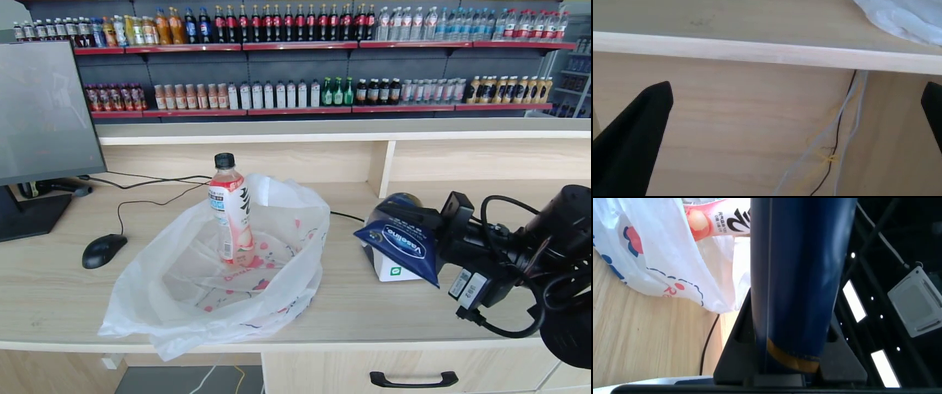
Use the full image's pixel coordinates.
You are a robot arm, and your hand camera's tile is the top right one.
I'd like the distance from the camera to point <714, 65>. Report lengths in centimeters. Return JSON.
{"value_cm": 81.0}
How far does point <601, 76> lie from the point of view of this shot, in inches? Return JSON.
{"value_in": 32.7}
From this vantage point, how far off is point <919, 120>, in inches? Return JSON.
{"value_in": 21.0}
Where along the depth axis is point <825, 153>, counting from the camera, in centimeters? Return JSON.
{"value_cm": 94.0}
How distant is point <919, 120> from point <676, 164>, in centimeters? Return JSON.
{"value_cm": 75.6}
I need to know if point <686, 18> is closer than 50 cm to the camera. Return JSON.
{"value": true}
